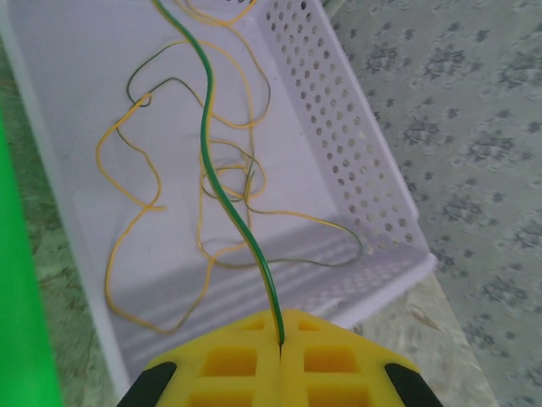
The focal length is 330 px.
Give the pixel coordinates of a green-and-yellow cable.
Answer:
(222,195)

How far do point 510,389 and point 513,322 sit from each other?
0.103m

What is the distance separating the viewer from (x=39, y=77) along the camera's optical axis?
0.780 ft

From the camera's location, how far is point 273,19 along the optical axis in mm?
365

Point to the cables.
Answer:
(128,170)

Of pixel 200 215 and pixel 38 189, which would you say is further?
pixel 200 215

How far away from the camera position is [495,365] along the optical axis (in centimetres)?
45.0

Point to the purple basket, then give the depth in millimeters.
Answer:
[356,162], 321 millimeters

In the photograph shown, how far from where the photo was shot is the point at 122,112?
10.36 inches

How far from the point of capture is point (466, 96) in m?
0.391

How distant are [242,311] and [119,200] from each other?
0.410 feet

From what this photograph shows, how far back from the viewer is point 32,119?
155mm

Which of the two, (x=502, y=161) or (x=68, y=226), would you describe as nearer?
(x=68, y=226)

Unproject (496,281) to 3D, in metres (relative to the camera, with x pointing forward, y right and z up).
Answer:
(0.421, 0.284, -0.099)

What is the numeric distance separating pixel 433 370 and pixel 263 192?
0.264 metres

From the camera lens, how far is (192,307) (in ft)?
0.798

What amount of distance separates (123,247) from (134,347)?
2.63 inches

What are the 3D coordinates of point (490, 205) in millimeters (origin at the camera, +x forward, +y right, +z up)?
(403, 264, -2)

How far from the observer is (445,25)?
0.388 metres

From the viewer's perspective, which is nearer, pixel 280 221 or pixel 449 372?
pixel 280 221
